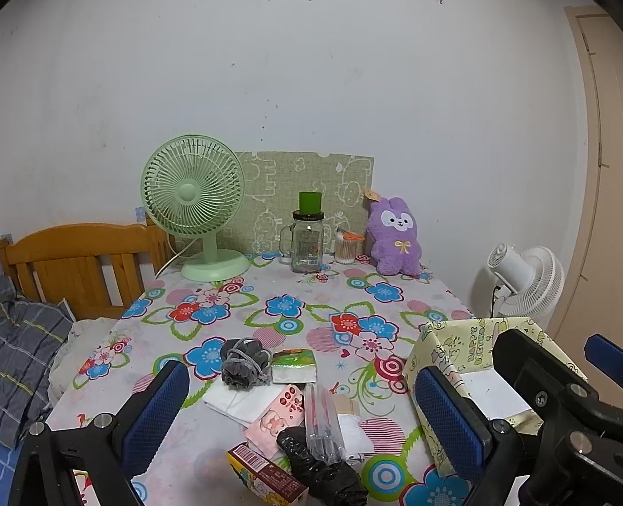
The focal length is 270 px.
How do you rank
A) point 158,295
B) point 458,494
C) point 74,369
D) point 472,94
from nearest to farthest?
point 458,494, point 74,369, point 158,295, point 472,94

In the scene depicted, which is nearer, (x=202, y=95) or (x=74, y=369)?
(x=74, y=369)

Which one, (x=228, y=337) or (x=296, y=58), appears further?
(x=296, y=58)

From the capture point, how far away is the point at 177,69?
0.570 m

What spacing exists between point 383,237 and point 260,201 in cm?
33.8

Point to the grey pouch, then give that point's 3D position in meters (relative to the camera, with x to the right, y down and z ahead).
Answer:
(243, 368), at (-0.073, 0.124, 0.271)

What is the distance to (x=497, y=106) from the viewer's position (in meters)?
0.665

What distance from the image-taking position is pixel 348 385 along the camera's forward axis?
1.056 feet

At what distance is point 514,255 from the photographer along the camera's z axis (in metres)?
0.669

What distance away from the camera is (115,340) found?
35.8cm

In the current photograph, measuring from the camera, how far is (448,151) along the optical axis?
718mm

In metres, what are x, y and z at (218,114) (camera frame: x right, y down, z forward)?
(-0.240, -0.378, 0.635)

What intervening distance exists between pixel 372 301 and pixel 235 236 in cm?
42.7

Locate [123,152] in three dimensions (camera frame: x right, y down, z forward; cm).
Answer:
(-54.0, -31.4, 62.6)

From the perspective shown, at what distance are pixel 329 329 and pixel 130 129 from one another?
757 millimetres

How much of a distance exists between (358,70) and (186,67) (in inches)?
18.32

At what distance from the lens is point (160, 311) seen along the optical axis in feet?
1.507

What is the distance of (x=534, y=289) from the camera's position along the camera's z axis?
2.058ft
